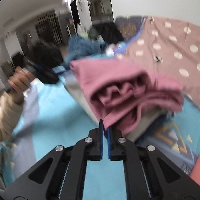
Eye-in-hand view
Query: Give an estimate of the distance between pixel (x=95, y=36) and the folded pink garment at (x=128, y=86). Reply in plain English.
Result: The distance from pixel (x=95, y=36) to the folded pink garment at (x=128, y=86) is 108.4 cm.
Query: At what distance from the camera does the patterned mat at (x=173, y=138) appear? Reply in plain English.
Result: The patterned mat at (x=173, y=138) lies at roughly 20.1 cm from the camera.
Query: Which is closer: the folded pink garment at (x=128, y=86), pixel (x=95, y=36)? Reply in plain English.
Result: Looking at the folded pink garment at (x=128, y=86) and pixel (x=95, y=36), what sits nearer the lens is the folded pink garment at (x=128, y=86).
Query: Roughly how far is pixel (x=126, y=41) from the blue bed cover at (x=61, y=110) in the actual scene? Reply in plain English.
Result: The distance from pixel (x=126, y=41) to the blue bed cover at (x=61, y=110) is 90.7 cm.
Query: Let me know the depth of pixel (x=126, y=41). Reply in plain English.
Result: Along the camera's viewing axis, pixel (x=126, y=41) is 82.3 cm out.
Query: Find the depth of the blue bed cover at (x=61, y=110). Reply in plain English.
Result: From the viewpoint of this photo, the blue bed cover at (x=61, y=110) is 34.7 cm away.
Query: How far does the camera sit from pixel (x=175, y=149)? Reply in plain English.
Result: Looking through the camera, pixel (x=175, y=149) is about 17.0 cm away.
